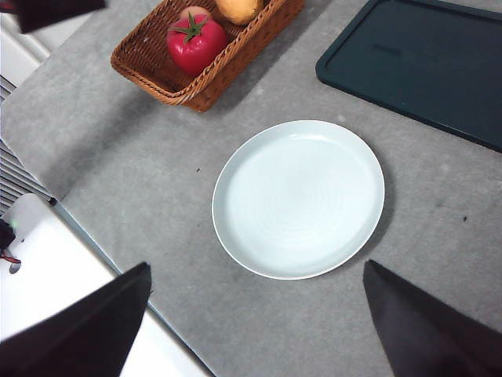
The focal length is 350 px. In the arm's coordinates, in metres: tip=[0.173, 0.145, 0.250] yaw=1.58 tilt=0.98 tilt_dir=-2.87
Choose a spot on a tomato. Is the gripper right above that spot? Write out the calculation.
Tomato: at (194, 41)
Where the gripper would land: (351, 355)
Gap right in the picture: about -0.145 m
Gap up in the picture: about 0.378 m
Picture right, in the arm's axes = (cos(yaw), sin(yaw)) = (cos(1.58), sin(1.58)) = (-0.009, 1.000)
Picture up, in the arm's axes = (-sin(yaw), cos(yaw)) = (-1.000, -0.009)
Move = gap right * picture right + gap up * picture up = -0.145 * (-0.009, 1.000) + 0.378 * (-1.000, -0.009) = (-0.377, -0.148) m
Target = tip + move = (0.173, 0.145) + (-0.377, -0.148) = (-0.204, -0.003) m
Distance to move = sqrt((-0.377)^2 + (-0.148)^2) = 0.405 m
Lined up (within 0.02 m)? 0.405 >= 0.02, so no
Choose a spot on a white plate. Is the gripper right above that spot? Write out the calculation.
White plate: at (298, 199)
Where the gripper would land: (351, 355)
Gap right in the picture: about -0.034 m
Gap up in the picture: about 0.152 m
Picture right, in the arm's axes = (cos(yaw), sin(yaw)) = (cos(1.58), sin(1.58)) = (-0.009, 1.000)
Picture up, in the arm's axes = (-sin(yaw), cos(yaw)) = (-1.000, -0.009)
Move = gap right * picture right + gap up * picture up = -0.034 * (-0.009, 1.000) + 0.152 * (-1.000, -0.009) = (-0.152, -0.035) m
Target = tip + move = (0.173, 0.145) + (-0.152, -0.035) = (0.021, 0.110) m
Distance to move = sqrt((-0.152)^2 + (-0.035)^2) = 0.156 m
Lined up (within 0.02 m)? 0.156 >= 0.02, so no
